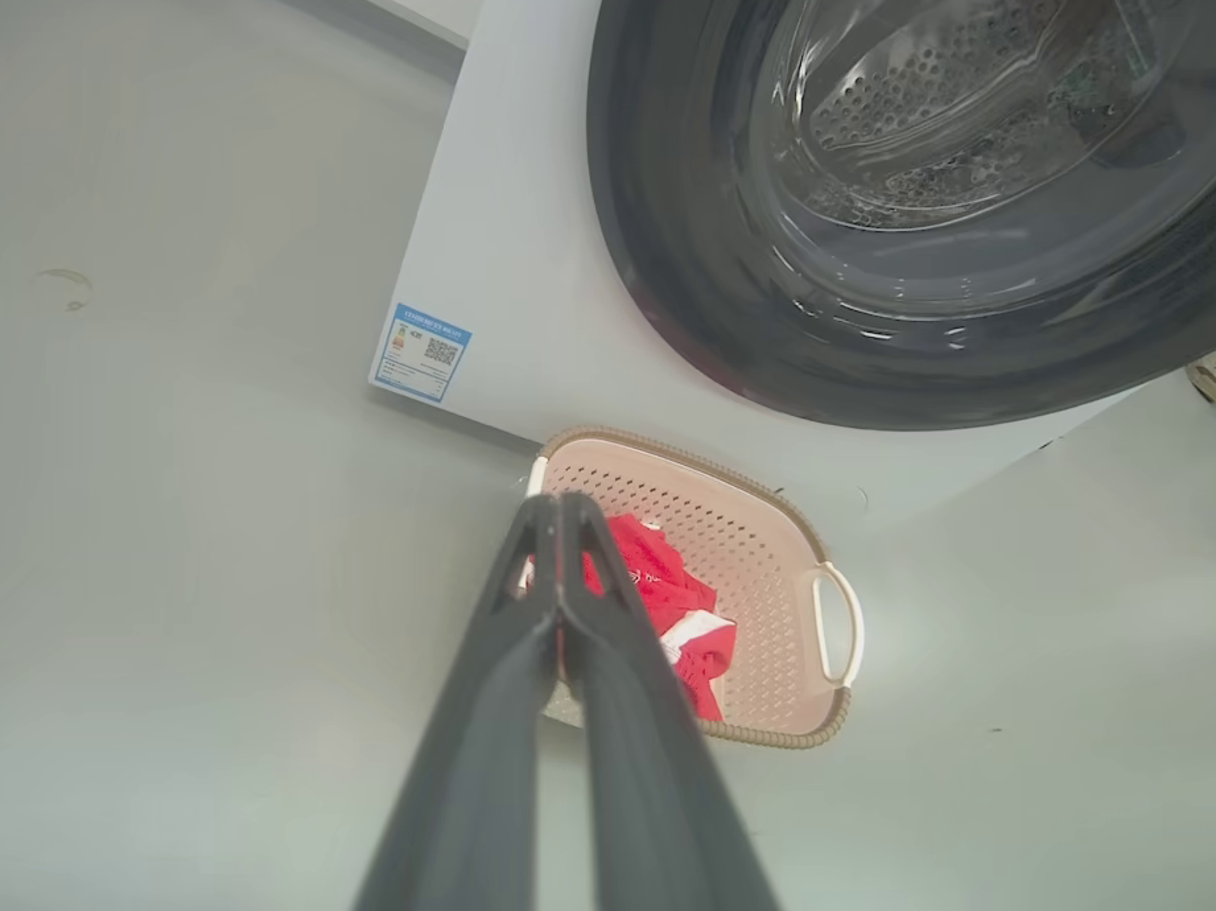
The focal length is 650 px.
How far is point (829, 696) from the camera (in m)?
0.54
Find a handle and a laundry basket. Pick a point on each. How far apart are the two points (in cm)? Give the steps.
Handle: pixel (825, 569), depth ≈ 61.2 cm
Laundry basket: pixel (743, 536), depth ≈ 66.8 cm
Offset across the image ≈ 6.8 cm
Depth offset = 66.8 - 61.2 = 5.6 cm
Distance = √(offset across the image² + depth offset²) = √(6.8² + 5.6²) = 8.8 cm
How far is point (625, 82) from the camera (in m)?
0.37
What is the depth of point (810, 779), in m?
0.65
